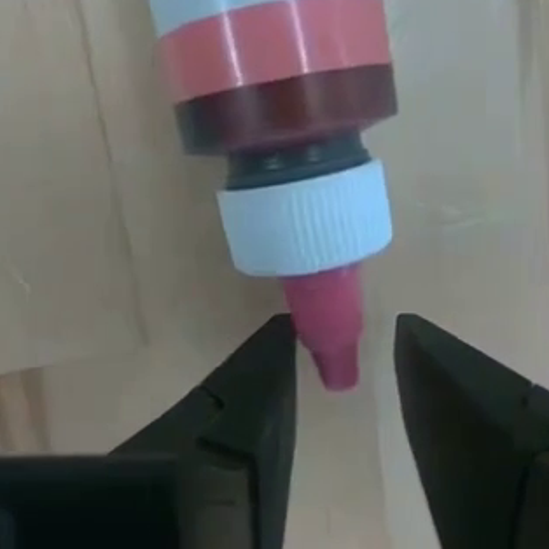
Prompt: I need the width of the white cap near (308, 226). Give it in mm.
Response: I'd say 14 mm.

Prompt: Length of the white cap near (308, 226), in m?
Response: Roughly 0.03 m.

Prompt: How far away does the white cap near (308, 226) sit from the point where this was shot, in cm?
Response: Around 8 cm.

